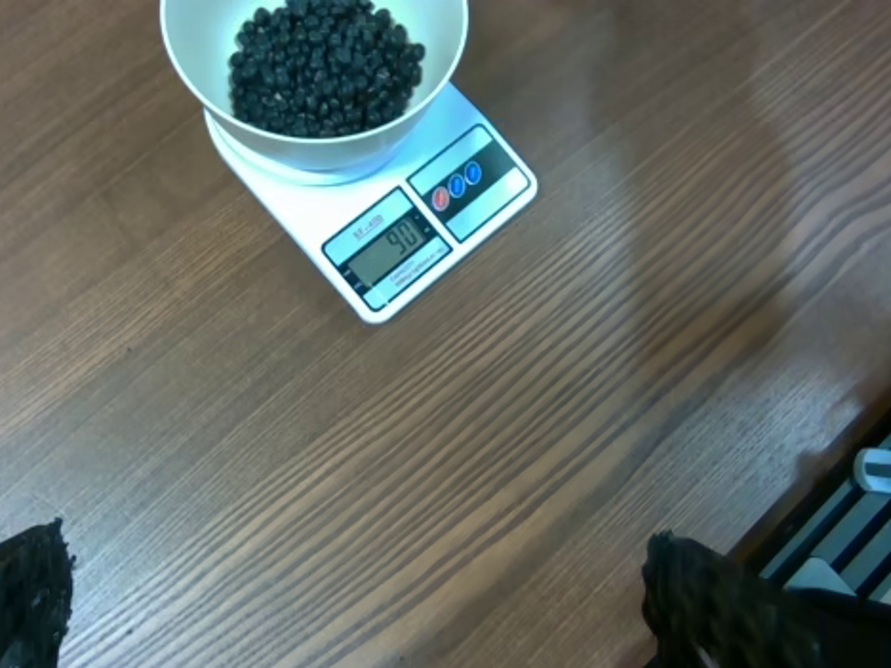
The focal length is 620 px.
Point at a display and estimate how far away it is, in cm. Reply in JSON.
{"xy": [400, 240], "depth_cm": 39.5}
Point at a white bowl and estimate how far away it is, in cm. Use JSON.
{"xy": [210, 39], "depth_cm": 37.5}
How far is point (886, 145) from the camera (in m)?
0.45
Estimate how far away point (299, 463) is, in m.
0.38
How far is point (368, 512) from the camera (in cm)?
37.9
